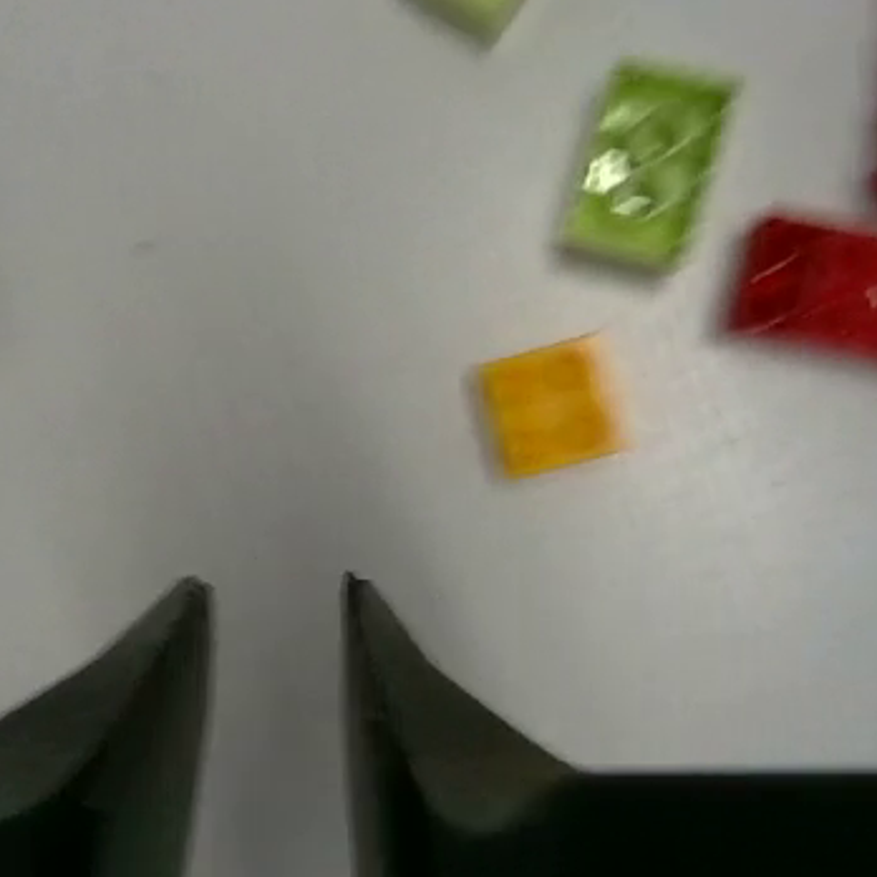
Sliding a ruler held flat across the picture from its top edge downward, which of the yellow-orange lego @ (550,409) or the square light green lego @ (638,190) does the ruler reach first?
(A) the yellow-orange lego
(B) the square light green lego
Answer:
(B) the square light green lego
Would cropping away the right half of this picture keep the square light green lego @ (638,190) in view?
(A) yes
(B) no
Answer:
(B) no
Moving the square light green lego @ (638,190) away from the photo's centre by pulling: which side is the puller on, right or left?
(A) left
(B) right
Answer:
(B) right
